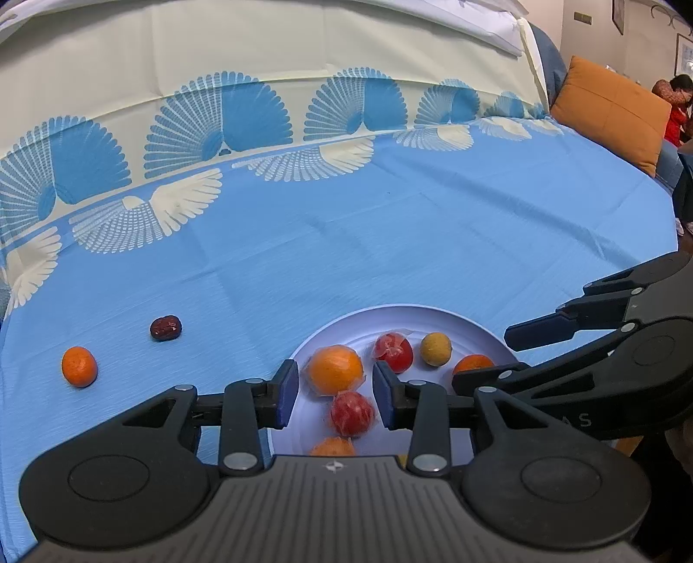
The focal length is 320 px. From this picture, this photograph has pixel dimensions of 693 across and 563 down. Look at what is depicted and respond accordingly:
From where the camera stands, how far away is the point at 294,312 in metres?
0.30

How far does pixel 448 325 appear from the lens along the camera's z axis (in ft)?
0.86

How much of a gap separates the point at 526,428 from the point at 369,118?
68.2 cm

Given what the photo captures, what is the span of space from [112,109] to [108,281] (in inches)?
10.85

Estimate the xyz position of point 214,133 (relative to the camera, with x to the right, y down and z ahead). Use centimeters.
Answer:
(-20.6, -26.3, 47.1)

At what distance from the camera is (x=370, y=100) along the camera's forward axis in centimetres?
59.8

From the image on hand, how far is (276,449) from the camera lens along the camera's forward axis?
189mm

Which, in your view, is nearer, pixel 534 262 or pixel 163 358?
pixel 163 358

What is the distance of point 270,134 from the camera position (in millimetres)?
529

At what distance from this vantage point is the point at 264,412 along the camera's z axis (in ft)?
0.32

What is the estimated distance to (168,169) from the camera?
45.5 cm

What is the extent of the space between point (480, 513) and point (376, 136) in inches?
26.70

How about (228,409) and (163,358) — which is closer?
(228,409)

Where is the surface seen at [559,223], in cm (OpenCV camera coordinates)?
(33.9, -10.0, 39.9)

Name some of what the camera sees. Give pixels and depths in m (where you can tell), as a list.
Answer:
- dark date [166, 327]: 0.270 m
- orange cushion [611, 113]
- wrapped red fruit [352, 414]: 0.202 m

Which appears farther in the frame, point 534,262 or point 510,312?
point 534,262

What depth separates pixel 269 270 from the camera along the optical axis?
1.122 feet

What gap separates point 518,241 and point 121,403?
0.48 meters
